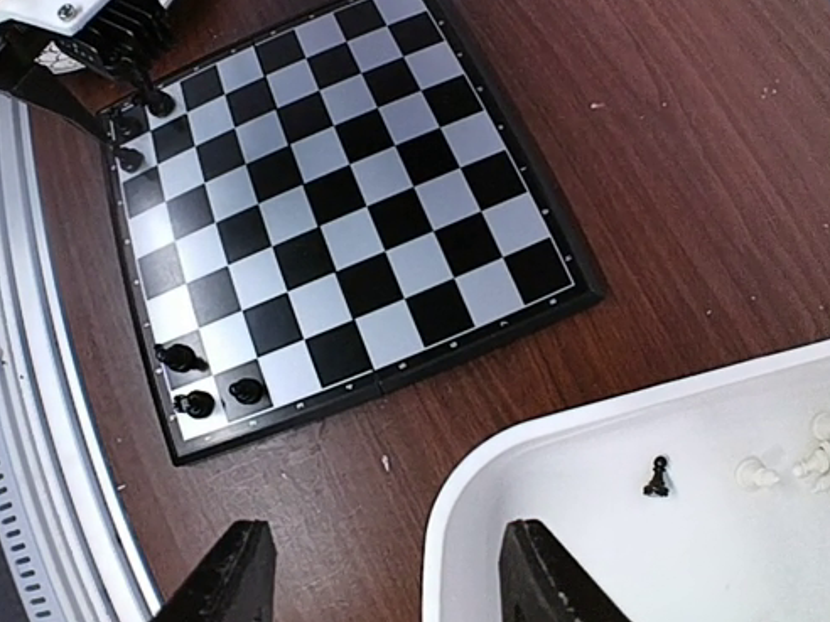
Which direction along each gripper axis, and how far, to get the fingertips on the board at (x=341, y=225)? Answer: left by 2.5 centimetres, down by 4.2 centimetres and forward by 26.7 centimetres
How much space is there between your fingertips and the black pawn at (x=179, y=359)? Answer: 27.0 centimetres
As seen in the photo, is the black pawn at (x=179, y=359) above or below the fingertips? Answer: above
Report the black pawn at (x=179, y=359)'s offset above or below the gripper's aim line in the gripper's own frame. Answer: down by 10.9 centimetres
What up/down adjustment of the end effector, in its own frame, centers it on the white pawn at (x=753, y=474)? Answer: down by 15.4 centimetres
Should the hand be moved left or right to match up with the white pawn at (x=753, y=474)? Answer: right
